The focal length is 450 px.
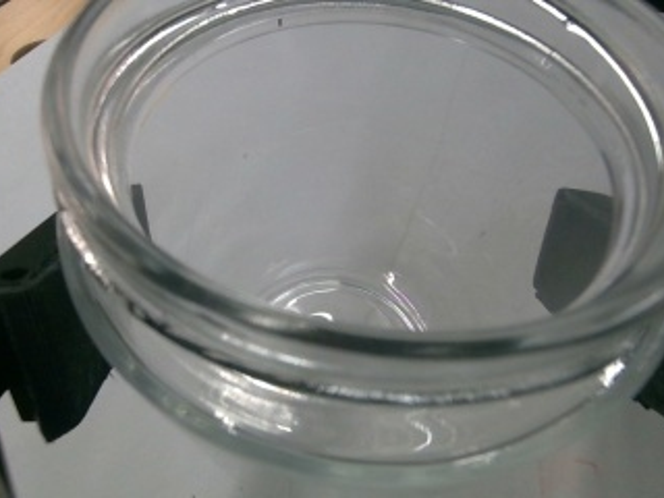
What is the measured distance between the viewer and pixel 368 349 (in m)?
0.060

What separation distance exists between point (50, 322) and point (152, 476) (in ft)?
0.438

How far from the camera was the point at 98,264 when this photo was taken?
0.070 metres

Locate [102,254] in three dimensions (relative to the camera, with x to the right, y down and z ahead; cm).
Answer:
(-3.6, 0.1, 7.0)

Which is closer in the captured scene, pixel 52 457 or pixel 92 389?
pixel 92 389

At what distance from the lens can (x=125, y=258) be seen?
0.225ft

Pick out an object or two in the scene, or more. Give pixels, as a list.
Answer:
- jar (376, 258)

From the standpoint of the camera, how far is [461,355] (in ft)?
0.204

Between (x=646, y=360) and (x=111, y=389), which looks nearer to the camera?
(x=646, y=360)

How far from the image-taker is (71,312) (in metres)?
0.074

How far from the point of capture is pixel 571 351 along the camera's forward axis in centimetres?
6.7

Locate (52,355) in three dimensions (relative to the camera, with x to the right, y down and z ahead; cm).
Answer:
(-4.5, 1.7, 7.1)

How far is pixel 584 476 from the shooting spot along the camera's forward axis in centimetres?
18.6

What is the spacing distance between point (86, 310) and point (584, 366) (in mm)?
79

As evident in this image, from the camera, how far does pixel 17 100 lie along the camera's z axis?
0.945 ft
